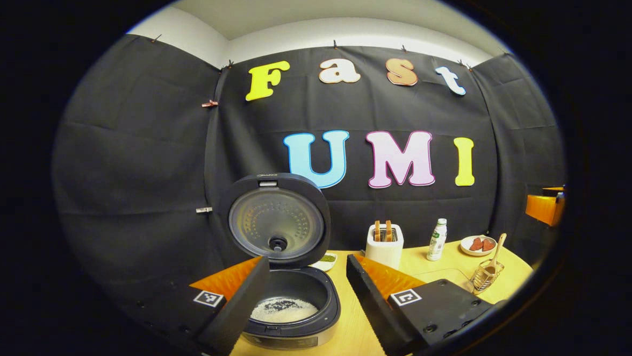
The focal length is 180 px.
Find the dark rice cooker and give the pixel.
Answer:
[292,310]

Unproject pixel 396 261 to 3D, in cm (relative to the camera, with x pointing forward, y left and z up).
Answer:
(47.5, -27.8, -32.0)

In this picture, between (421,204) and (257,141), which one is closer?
(421,204)

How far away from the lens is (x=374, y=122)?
0.799 m

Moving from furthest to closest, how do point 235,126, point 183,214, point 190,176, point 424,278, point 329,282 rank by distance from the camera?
point 235,126, point 190,176, point 183,214, point 424,278, point 329,282

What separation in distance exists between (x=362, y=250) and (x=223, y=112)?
1.205 m

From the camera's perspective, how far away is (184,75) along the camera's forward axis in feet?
2.015

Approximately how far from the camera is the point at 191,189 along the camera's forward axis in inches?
30.32

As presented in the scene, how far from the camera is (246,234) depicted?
0.369 metres

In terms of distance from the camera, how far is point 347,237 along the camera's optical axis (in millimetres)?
829

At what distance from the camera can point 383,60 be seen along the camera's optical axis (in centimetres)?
75.5

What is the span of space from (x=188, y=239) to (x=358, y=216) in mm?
923

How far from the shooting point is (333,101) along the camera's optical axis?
2.710 feet

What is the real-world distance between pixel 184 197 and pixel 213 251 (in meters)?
0.429

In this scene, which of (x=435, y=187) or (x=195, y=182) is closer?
(x=435, y=187)

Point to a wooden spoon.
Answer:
(500, 244)

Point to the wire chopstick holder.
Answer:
(482, 275)

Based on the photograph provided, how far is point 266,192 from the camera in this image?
32.7cm

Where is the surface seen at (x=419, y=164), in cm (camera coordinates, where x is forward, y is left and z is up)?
(76.0, -52.9, 7.9)

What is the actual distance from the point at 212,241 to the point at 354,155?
3.300 feet
